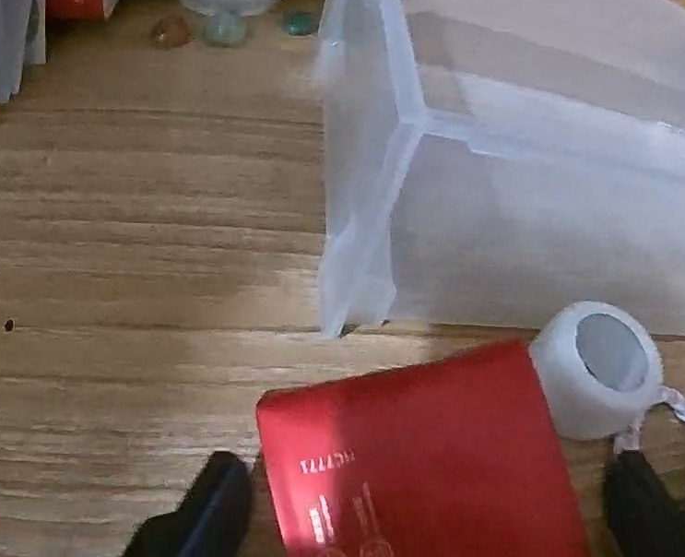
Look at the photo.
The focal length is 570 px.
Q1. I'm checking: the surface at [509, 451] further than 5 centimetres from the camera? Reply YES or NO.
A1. YES

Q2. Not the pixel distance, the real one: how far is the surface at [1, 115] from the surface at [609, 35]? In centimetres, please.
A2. roughly 27.8 centimetres

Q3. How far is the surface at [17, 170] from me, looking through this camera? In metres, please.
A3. I'd estimate 0.173 metres.

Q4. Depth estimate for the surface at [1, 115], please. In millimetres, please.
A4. I'd say 186 millimetres.

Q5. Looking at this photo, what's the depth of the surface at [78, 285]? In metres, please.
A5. Roughly 0.153 metres.

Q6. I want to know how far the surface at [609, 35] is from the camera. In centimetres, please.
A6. Around 24.5 centimetres.

